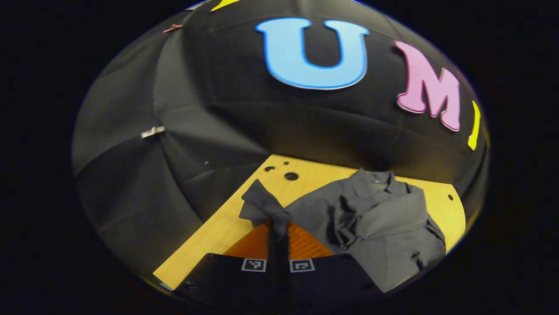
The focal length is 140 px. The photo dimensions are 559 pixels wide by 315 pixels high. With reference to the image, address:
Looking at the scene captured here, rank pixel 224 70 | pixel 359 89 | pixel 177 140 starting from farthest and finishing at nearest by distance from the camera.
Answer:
pixel 177 140 → pixel 224 70 → pixel 359 89

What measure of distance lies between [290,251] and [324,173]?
467 mm

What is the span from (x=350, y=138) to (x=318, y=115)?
0.140 metres

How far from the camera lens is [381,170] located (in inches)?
18.37

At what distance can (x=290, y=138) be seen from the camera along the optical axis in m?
0.523

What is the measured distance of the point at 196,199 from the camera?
0.566 m

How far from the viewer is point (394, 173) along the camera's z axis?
44.6 centimetres

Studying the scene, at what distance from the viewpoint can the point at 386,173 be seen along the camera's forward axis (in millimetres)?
451

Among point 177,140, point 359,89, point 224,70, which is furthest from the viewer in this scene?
point 177,140

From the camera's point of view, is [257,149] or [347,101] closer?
[347,101]

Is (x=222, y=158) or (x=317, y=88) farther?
(x=222, y=158)

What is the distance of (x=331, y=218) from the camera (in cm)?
30.5

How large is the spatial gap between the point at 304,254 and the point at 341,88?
0.424 m

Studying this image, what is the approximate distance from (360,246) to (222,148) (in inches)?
25.23

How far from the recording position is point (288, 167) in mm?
563

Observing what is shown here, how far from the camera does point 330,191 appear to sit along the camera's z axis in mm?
394

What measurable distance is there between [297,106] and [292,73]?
0.123 metres

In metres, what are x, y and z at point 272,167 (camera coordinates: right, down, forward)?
(-0.030, 0.027, 0.569)

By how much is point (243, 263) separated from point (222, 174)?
24.33 inches

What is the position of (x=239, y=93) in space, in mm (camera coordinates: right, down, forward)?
(-147, -281, 440)

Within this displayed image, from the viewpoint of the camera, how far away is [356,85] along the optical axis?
294mm

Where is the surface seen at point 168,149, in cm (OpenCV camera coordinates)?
(-47.6, -5.6, 46.0)

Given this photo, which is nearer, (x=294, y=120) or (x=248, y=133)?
(x=294, y=120)
